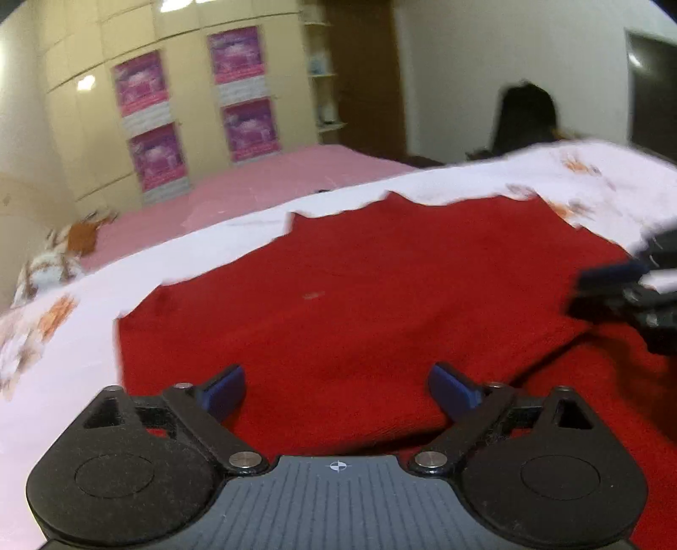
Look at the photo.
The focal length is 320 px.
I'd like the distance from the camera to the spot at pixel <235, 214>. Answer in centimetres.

104.4 centimetres

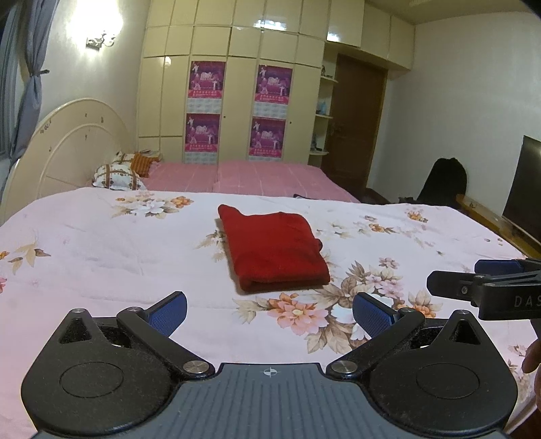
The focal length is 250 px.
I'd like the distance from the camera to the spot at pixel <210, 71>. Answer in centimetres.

227.0 centimetres

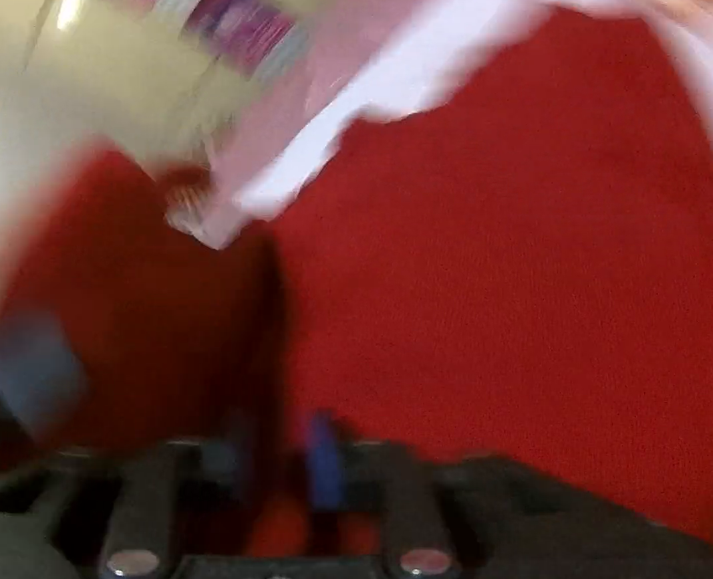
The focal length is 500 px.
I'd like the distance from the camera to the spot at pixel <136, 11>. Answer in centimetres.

201.0 centimetres

